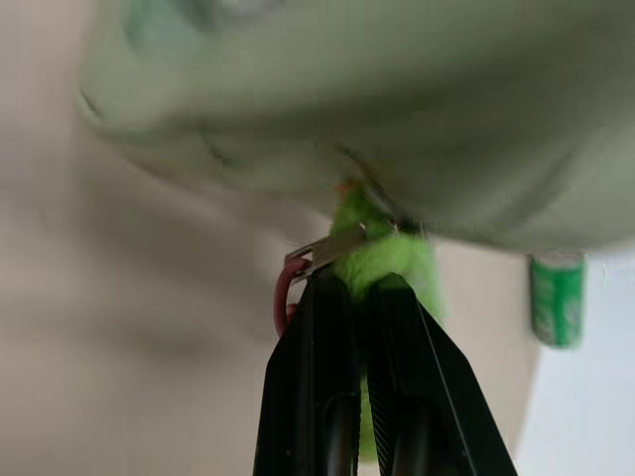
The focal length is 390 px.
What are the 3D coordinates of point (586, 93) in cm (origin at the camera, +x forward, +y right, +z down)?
(6.9, 4.9, -2.6)

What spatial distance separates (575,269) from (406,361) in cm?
44.0

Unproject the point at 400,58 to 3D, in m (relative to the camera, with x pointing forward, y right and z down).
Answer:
(0.075, 0.017, -0.035)

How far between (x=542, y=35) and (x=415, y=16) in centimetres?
2.1

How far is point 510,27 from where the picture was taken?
0.063 metres

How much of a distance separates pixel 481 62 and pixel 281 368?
0.064m

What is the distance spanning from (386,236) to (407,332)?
0.074ft

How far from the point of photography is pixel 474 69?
69 millimetres

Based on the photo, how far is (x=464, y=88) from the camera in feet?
0.235

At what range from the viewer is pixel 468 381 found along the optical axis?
2.52 inches

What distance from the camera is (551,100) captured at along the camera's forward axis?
70 millimetres

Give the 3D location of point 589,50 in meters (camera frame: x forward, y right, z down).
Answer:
(0.062, 0.045, -0.031)

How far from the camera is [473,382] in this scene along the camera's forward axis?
65 mm

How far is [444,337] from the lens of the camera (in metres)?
0.070

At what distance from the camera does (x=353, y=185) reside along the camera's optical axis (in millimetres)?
88

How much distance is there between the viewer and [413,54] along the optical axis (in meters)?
0.073

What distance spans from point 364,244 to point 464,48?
41mm
